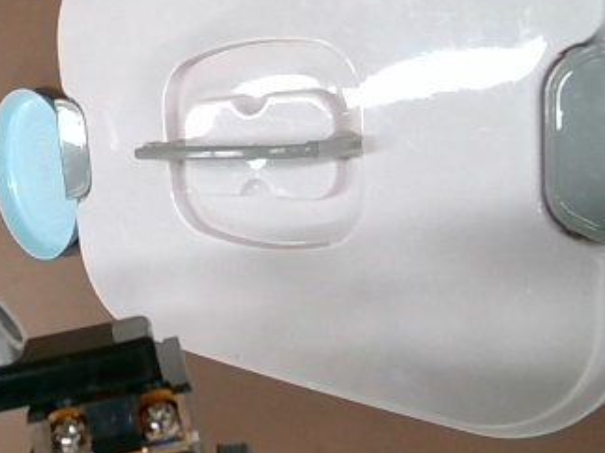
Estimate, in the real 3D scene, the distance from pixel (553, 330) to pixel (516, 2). 11.4 centimetres
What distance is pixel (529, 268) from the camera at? 27.2 centimetres
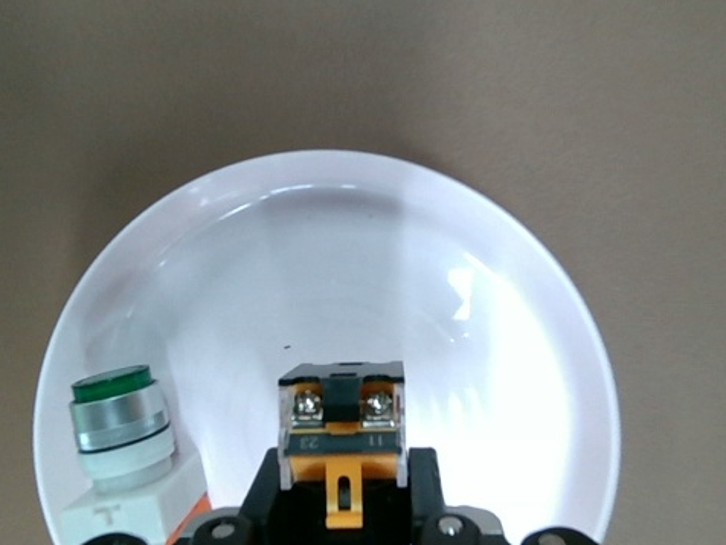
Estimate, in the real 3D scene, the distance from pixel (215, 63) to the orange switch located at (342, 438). 13.4 centimetres
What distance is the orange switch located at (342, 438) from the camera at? 12.7 centimetres
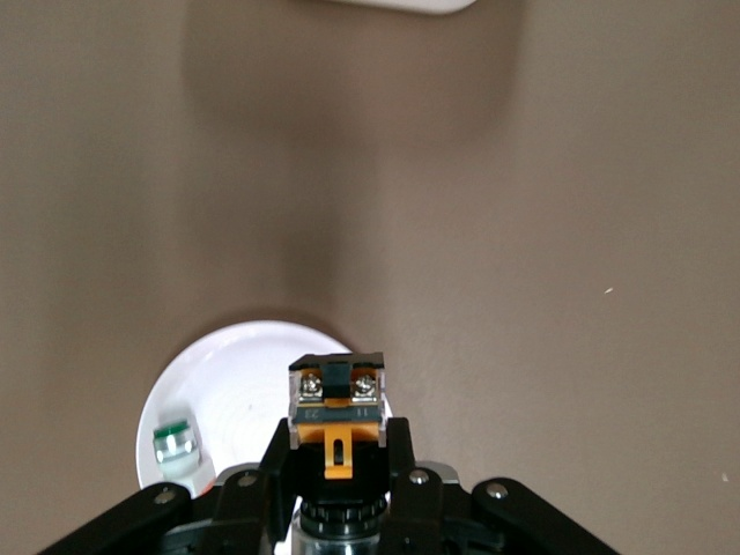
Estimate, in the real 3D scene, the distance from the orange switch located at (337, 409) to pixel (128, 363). 26.5 centimetres
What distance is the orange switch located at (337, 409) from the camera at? 13.0 centimetres
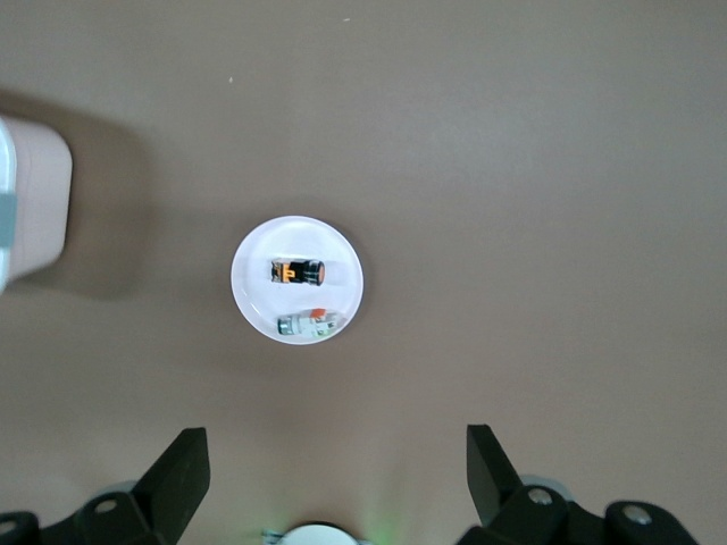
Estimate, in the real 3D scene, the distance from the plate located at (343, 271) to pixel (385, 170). 15.0 centimetres
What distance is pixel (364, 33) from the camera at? 55.3 centimetres
